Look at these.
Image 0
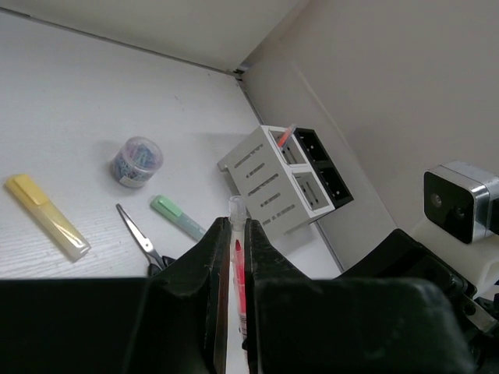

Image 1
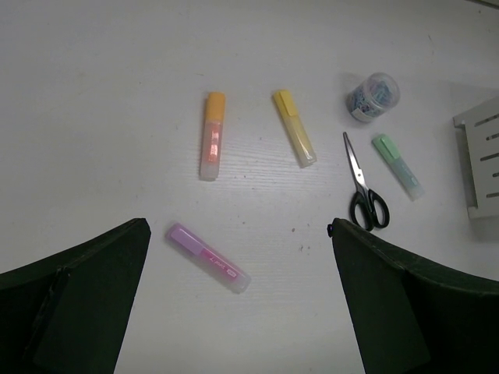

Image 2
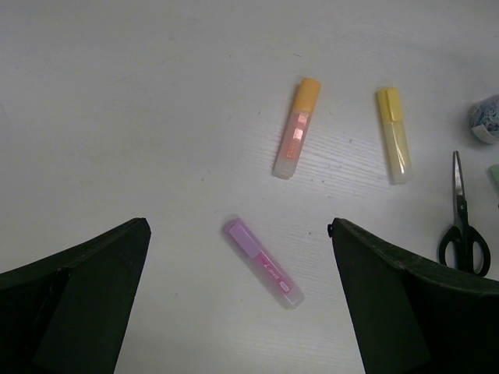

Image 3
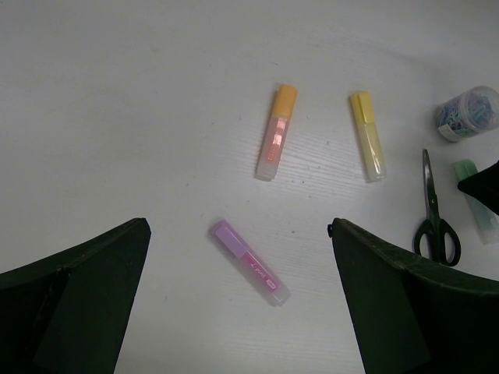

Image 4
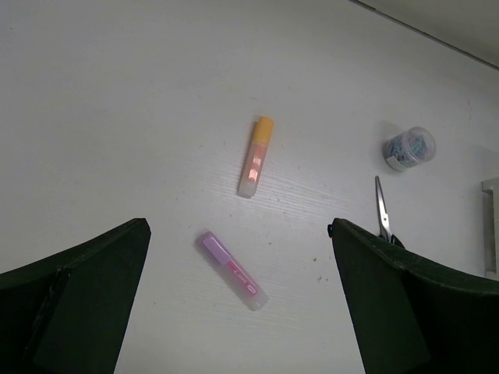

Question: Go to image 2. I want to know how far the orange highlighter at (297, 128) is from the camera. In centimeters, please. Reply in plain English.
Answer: Approximately 34.8 centimeters.

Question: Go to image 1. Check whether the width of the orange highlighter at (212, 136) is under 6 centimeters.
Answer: Yes

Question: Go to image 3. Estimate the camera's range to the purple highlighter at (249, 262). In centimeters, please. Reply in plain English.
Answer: Roughly 34.2 centimeters.

